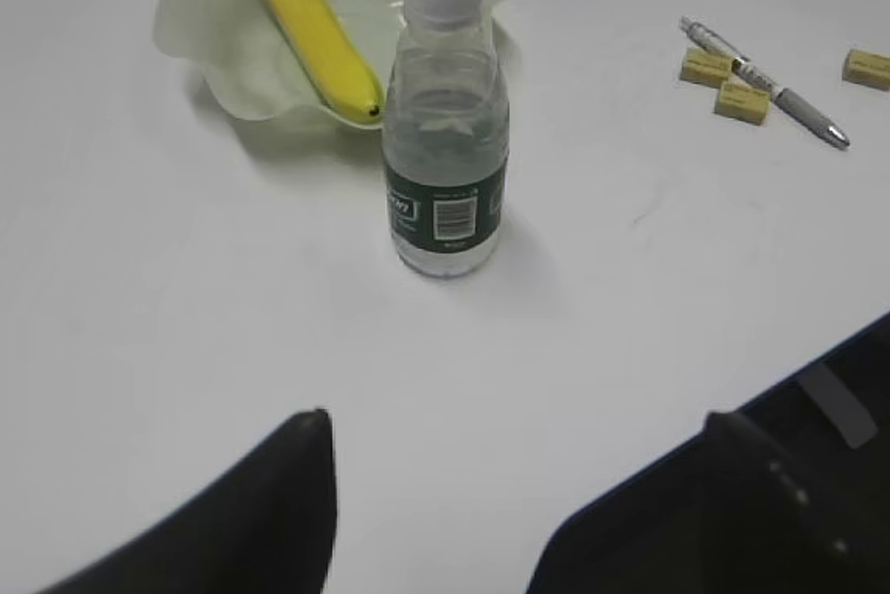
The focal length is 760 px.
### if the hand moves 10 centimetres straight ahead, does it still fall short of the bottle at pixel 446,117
yes

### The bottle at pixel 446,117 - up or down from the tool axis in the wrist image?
up

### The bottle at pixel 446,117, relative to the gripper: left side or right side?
left

